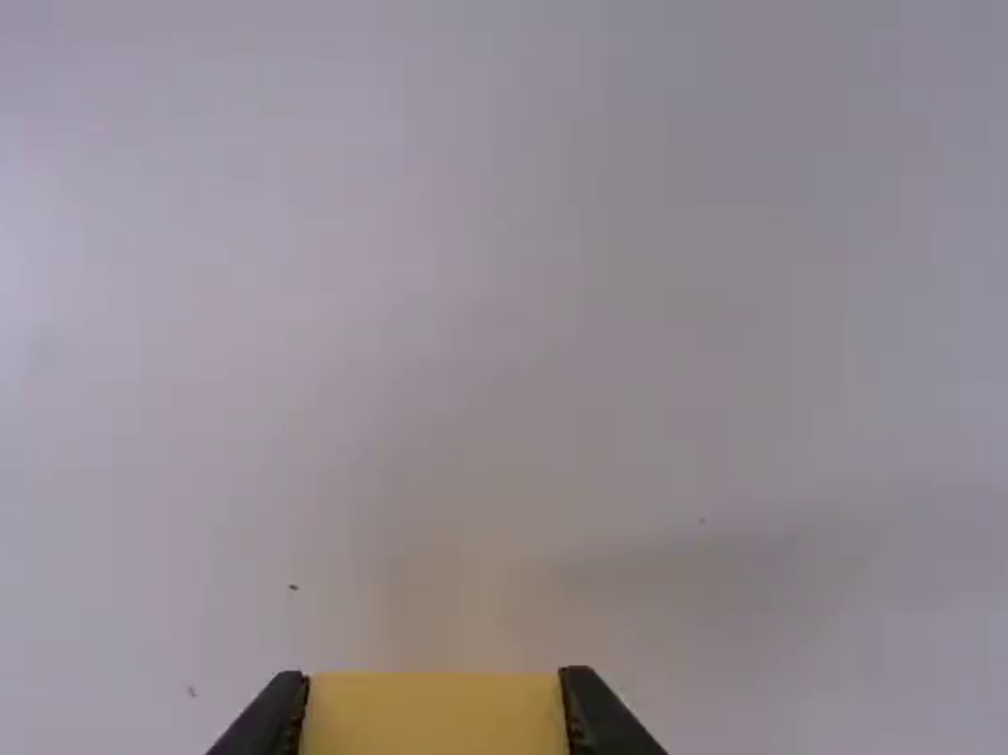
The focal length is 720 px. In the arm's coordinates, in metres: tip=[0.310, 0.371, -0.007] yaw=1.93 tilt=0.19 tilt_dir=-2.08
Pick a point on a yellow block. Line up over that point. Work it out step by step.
Yellow block: pixel (434, 748)
Going straight down, the gripper lands at: (440, 709)
Offset right in the image: about 0.000 m
Offset up in the image: about 0.004 m
Image right, in the arm's axes = (cos(yaw), sin(yaw)) = (cos(1.93), sin(1.93)) = (-0.352, 0.936)
Image up, in the arm's axes = (-sin(yaw), cos(yaw)) = (-0.936, -0.352)
Move = offset right * image right + offset up * image up = 0.000 * (-0.352, 0.936) + 0.004 * (-0.936, -0.352) = (-0.004, -0.001) m
Goal = tip + move = (0.310, 0.371) + (-0.004, -0.001) = (0.306, 0.370) m
Distance to move = sqrt((-0.004)^2 + (-0.001)^2) = 0.004 m
Lined up before the move (within 0.02 m)? 0.004 < 0.02, so yes
